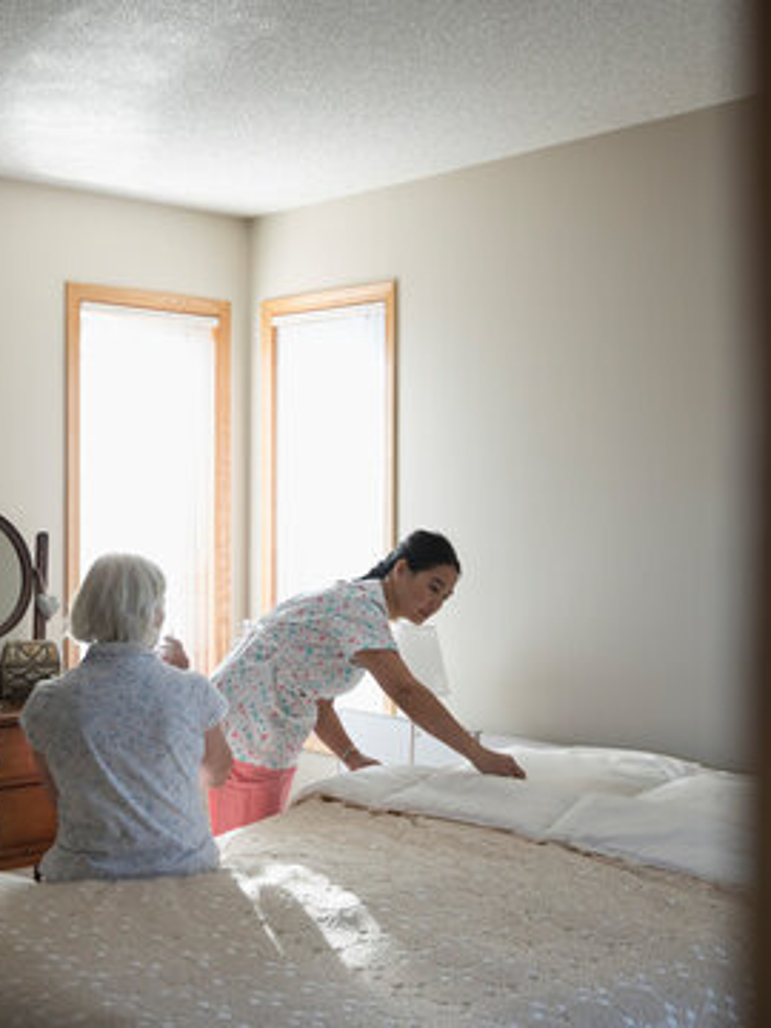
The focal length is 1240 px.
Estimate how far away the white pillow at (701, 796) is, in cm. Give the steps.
Endpoints: (641, 794), (750, 801)
True span ≈ 24.6 cm
Apparent span = sqrt((750 - 641)^2 + (801 - 794)^2) = 109 px
Depth = focal length * true span / apparent span = 1240 * 24.6 / 109 = 279.9 cm
